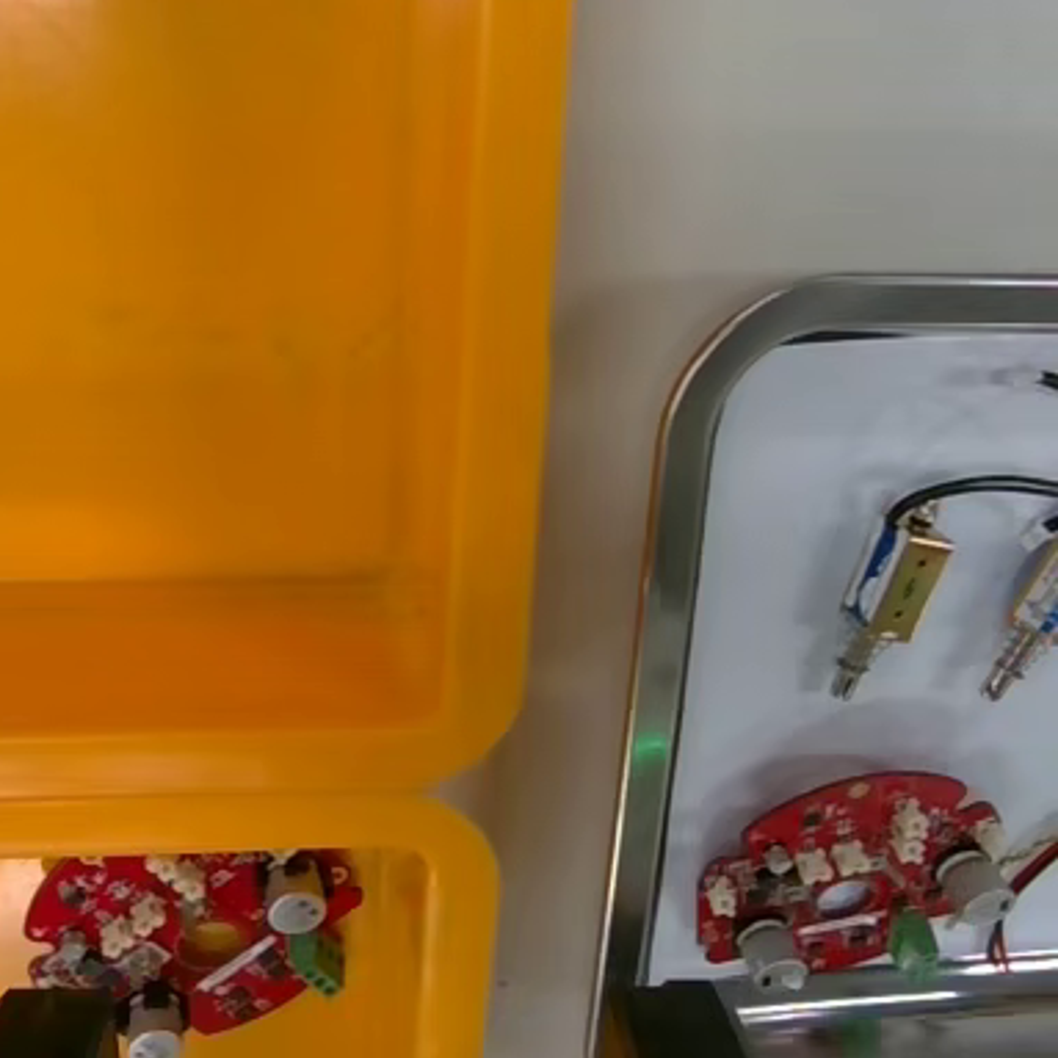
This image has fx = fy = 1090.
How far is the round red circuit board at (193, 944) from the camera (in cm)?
31.0
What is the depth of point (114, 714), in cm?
22.7
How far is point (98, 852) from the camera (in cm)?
23.1
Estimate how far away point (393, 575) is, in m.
0.281
